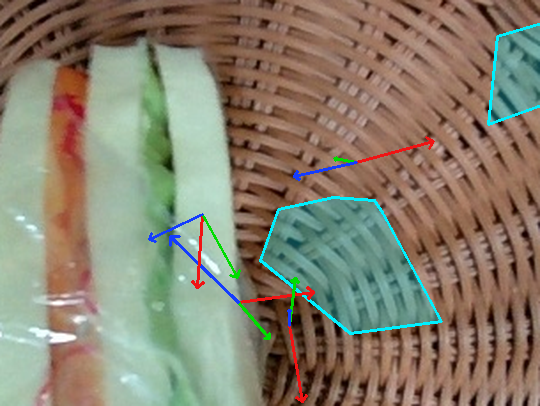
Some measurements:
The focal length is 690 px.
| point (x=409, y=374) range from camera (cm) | 19.1 |
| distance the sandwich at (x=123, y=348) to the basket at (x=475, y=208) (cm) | 9.9 |
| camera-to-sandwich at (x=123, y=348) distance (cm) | 12.1 |
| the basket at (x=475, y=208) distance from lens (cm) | 17.7 |
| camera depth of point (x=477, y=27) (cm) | 16.6 |
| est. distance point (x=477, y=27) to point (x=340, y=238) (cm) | 6.3 |
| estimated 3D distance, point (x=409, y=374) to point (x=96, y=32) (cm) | 12.4 |
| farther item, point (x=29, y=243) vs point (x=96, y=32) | point (x=96, y=32) |
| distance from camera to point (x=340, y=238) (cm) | 18.3 |
